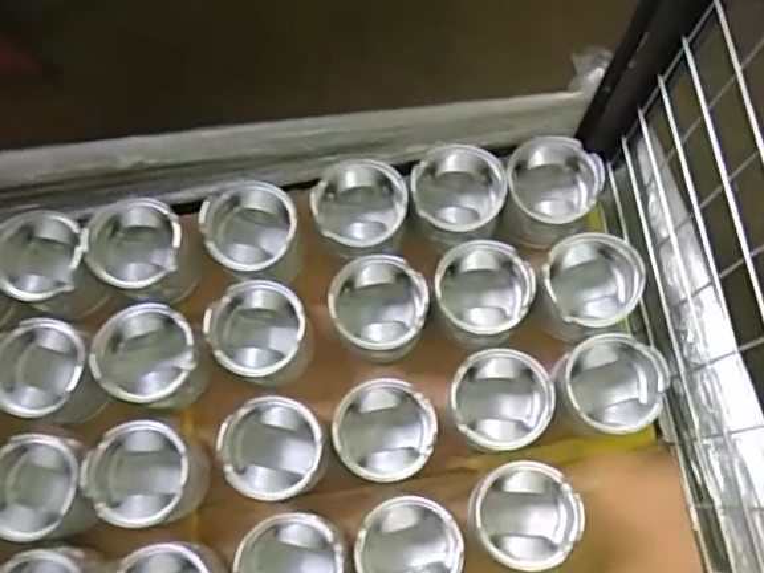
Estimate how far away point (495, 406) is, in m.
0.67
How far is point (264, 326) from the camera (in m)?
0.70
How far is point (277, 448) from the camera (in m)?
0.67
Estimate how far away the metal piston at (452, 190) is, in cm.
77.0
